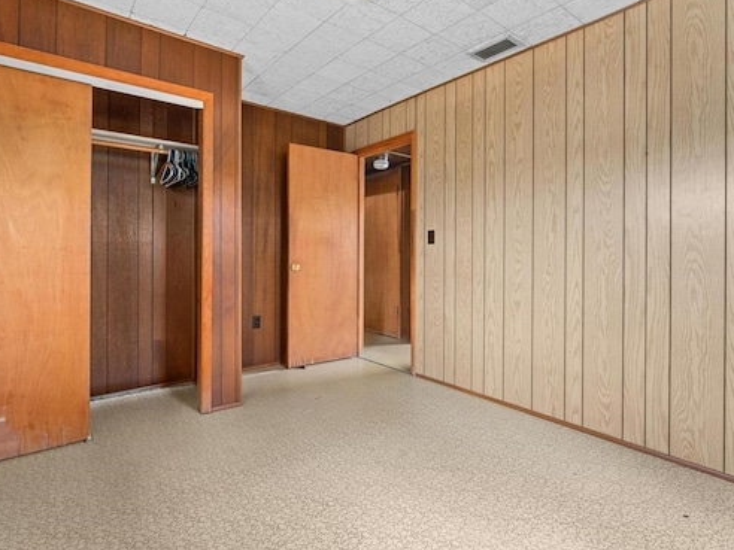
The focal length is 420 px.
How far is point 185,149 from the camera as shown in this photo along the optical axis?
3.20 m

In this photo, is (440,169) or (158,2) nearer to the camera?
(158,2)

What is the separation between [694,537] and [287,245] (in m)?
3.38

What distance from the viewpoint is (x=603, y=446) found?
257 centimetres

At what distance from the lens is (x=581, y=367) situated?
9.14 ft

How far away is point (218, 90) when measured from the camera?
2855 millimetres

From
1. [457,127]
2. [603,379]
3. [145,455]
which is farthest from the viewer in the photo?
[457,127]

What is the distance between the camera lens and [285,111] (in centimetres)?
413

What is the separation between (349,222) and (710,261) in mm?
2957

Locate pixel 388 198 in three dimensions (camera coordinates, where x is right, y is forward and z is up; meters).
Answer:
(0.29, 5.92, 1.08)

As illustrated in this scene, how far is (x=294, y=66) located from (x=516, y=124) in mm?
1714

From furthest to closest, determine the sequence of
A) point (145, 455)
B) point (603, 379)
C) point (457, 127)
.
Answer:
point (457, 127) > point (603, 379) > point (145, 455)

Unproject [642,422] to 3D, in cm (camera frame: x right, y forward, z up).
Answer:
(155, 252, -83)

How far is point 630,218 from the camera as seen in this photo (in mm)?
2533

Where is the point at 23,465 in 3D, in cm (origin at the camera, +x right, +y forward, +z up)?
(-179, 209, -99)

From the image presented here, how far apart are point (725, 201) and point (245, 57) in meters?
3.04

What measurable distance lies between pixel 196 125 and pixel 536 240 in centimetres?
288

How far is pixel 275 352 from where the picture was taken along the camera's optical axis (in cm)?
419

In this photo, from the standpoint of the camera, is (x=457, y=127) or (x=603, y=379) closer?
(x=603, y=379)

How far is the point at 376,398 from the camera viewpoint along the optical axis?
10.8ft

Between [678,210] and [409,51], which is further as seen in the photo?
[409,51]

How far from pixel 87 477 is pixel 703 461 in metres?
3.11

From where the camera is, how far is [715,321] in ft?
7.38
